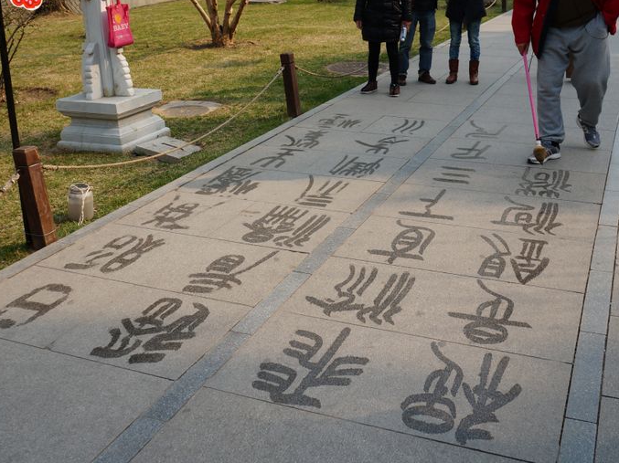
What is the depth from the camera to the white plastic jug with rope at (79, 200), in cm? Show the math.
Opposite edges: (80, 182), (80, 224)
Real span across the view: about 29.4 cm
Span in the image = 224 - 182 = 42 px
Focal length: about 730 px
Distance = focal length * real span / span in the image = 730 * 29.4 / 42 = 511.0 cm
